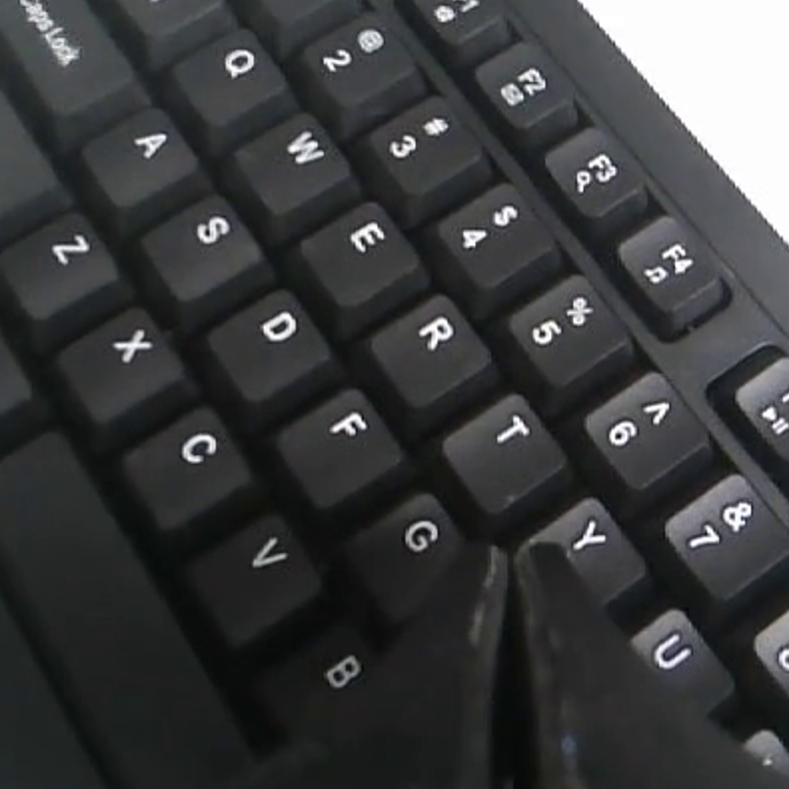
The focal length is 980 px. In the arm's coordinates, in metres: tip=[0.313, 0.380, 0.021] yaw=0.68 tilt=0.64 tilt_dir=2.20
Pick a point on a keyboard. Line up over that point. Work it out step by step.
Keyboard: at (278, 334)
Going straight down, the gripper lands at: (501, 671)
Offset right in the image ≈ -0.033 m
Offset up in the image ≈ 0.047 m
Image right, in the arm's axes = (cos(yaw), sin(yaw)) = (cos(0.68), sin(0.68)) = (0.778, 0.629)
Image up, in the arm's axes = (-sin(yaw), cos(yaw)) = (-0.629, 0.778)
Move = offset right × image right + offset up × image up = -0.033 × (0.778, 0.629) + 0.047 × (-0.629, 0.778) = (-0.055, 0.016) m
New position = tip + move = (0.313, 0.380) + (-0.055, 0.016) = (0.258, 0.396) m
Distance to move = √((-0.055)² + 0.016²) = 0.057 m
Lined up before moving (within 0.02 m)? 0.057 ≥ 0.02, so no
